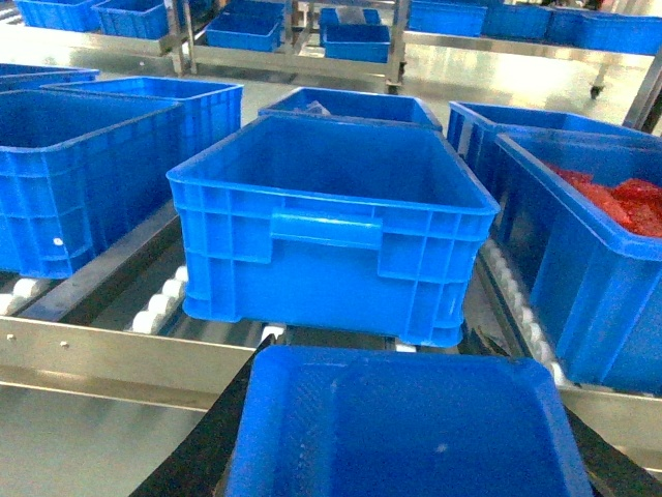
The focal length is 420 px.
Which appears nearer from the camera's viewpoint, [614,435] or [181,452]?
[181,452]

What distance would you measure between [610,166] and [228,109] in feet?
2.86

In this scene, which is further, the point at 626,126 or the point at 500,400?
the point at 626,126

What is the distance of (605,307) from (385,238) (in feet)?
0.69

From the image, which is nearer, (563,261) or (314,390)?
(314,390)

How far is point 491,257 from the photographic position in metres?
0.66

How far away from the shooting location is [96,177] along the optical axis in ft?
1.73

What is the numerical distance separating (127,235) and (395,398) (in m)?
0.60

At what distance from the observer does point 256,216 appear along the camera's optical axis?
388mm

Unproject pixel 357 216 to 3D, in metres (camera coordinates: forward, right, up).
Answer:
(0.378, 0.015, 0.037)

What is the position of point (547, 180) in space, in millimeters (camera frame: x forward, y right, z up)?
(489, 242, 91)

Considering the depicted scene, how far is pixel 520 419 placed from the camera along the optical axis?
6.3 centimetres

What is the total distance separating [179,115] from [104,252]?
36.5 centimetres

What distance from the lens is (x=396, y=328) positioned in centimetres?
44.8

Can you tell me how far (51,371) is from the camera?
1.468 feet

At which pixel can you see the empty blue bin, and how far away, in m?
(332, 223), 0.376 m

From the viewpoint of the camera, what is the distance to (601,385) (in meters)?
0.42

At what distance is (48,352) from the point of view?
43.1 centimetres
